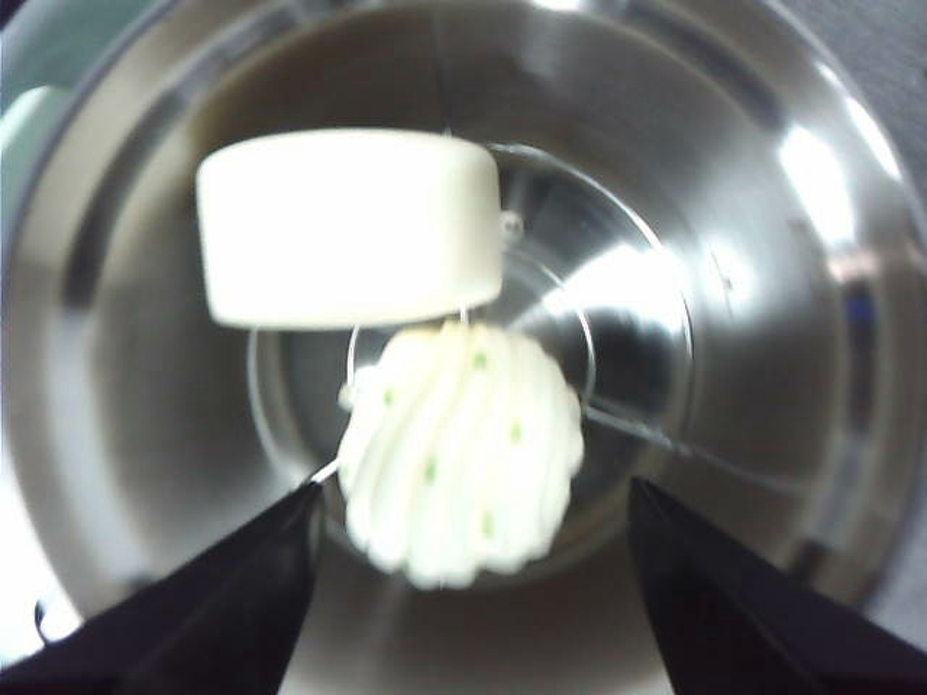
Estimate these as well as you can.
How far does the pleated bun at column 461, row 452 sit from the gripper fingertips? A rough figure will do. Don't use digits.
One centimetre
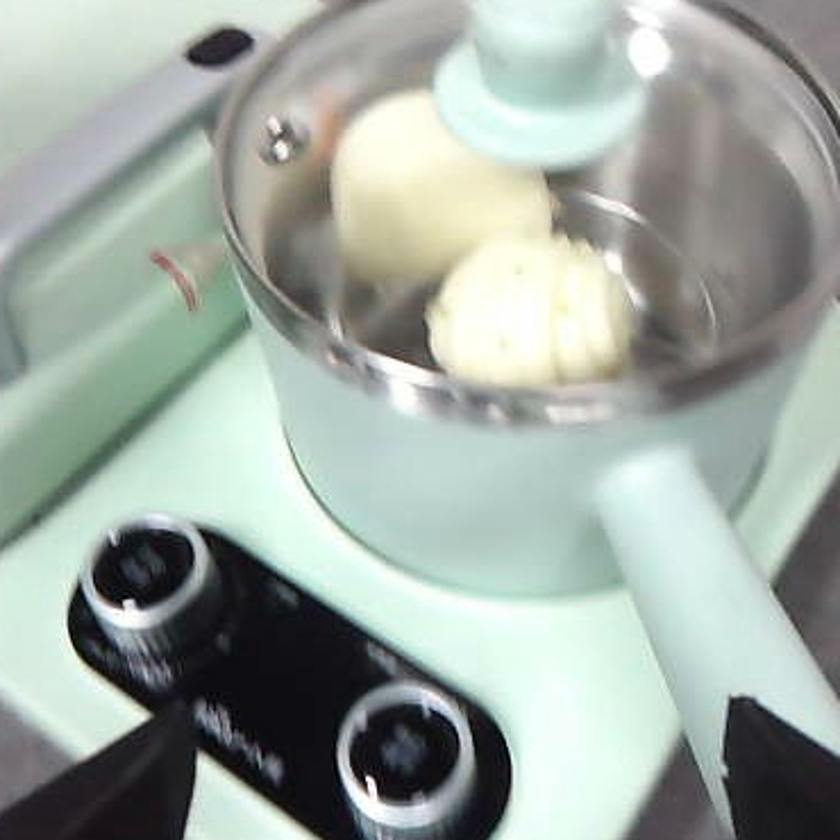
How far does the lid at column 543, row 62 sit from the gripper fingertips? A rough figure will do. Don't use digits.
Sixteen centimetres
